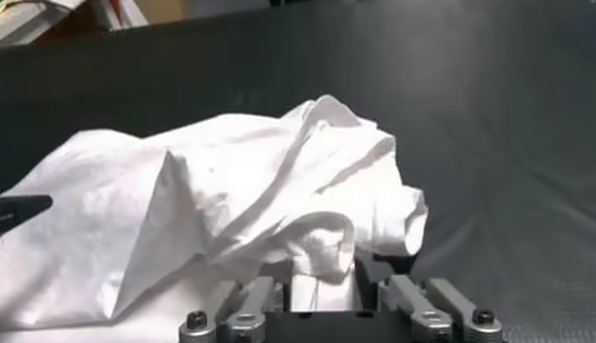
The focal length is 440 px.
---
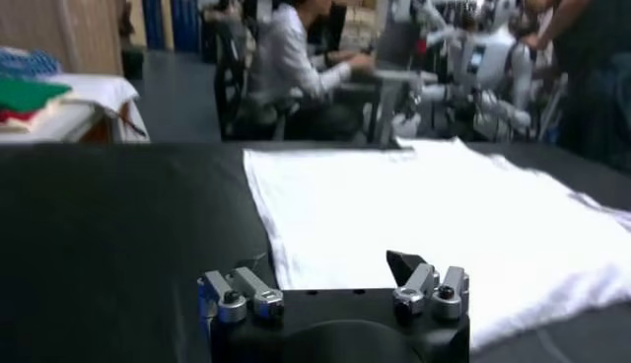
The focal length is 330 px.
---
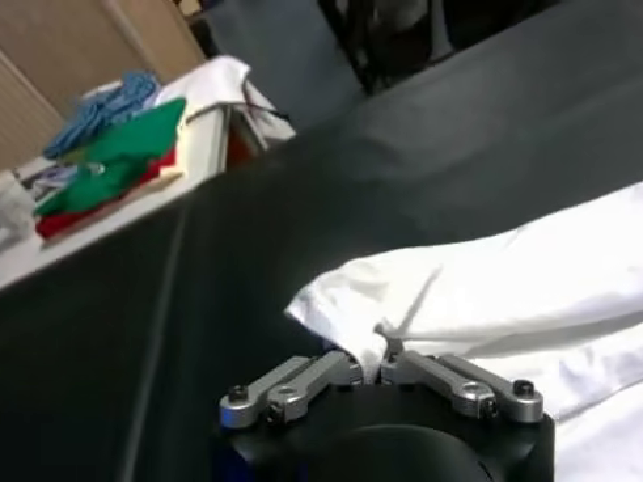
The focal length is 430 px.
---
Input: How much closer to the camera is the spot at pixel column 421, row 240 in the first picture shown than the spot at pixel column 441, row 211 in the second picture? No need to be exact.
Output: 236 mm
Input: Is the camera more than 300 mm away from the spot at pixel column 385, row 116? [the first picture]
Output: Yes
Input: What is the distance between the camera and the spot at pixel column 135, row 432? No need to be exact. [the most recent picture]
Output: 353 mm
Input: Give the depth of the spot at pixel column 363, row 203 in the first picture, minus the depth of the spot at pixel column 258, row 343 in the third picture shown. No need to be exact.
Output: -123 mm
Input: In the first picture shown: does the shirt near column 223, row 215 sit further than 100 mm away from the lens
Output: Yes
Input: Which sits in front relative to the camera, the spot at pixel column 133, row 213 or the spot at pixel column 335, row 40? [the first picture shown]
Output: The spot at pixel column 133, row 213
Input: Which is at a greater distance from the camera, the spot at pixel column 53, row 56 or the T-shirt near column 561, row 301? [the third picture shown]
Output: The spot at pixel column 53, row 56
